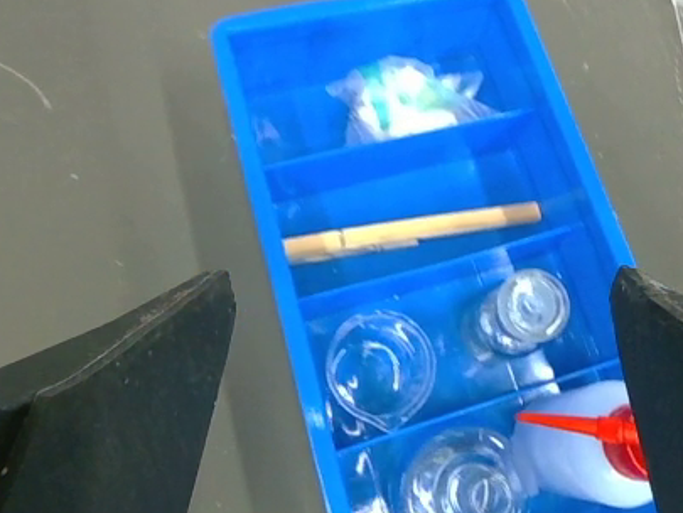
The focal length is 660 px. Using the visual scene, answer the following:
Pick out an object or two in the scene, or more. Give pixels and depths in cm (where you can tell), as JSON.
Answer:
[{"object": "white squeeze bottle", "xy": [604, 458], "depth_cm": 29.4}, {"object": "wooden clamp", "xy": [408, 232], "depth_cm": 42.7}, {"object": "clear beaker", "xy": [378, 367]}]

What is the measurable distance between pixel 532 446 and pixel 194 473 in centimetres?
28.0

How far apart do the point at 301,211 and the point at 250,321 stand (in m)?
0.079

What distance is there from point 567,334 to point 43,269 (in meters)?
0.337

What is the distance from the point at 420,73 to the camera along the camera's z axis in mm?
443

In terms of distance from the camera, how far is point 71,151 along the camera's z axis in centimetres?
45.6

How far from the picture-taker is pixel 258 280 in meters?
0.436

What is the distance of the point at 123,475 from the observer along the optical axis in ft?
0.342

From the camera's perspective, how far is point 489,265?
420mm

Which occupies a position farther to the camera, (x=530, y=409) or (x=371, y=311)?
(x=371, y=311)

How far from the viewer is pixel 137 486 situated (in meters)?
0.109

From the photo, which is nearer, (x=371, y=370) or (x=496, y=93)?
(x=371, y=370)

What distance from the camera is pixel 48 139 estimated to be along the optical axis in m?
0.458

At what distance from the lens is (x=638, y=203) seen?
1.519 feet

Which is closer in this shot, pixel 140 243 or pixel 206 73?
pixel 140 243

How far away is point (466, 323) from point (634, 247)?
148 millimetres

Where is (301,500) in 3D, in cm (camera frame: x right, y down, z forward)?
(-2.2, 14.1, 40.0)

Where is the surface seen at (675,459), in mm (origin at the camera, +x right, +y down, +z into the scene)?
(57, 35, 109)
